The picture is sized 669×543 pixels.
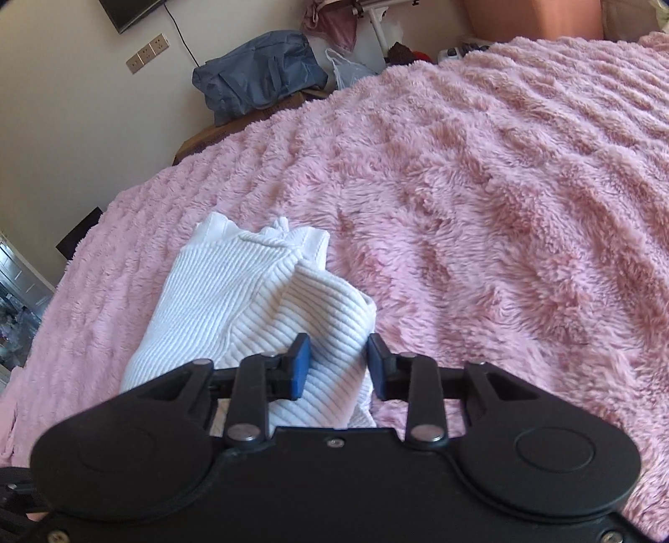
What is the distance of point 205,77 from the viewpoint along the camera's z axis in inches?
40.59

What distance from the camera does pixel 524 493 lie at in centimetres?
3.5

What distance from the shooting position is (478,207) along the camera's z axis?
23.2 centimetres

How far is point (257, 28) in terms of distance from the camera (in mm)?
1071

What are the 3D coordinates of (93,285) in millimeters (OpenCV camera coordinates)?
(-440, 27, 438)

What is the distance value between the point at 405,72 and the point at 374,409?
0.645 meters

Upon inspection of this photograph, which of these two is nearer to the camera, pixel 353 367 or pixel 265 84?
pixel 353 367

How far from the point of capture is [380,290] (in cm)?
21.7

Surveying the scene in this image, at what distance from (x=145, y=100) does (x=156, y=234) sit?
135.3 centimetres

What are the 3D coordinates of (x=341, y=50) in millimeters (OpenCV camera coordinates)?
(25, -969, 1125)

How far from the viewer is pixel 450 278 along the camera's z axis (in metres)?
0.206

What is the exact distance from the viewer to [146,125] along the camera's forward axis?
1328mm

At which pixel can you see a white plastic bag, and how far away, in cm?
(347,71), 111.6 cm

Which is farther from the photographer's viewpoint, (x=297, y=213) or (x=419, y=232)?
(x=297, y=213)

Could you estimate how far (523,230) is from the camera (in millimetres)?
197

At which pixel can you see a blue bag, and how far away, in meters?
[259, 75], 1.071 meters

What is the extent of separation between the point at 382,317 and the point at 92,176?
210.5cm

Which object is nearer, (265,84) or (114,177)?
(265,84)

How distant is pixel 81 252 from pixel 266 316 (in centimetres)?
70.3
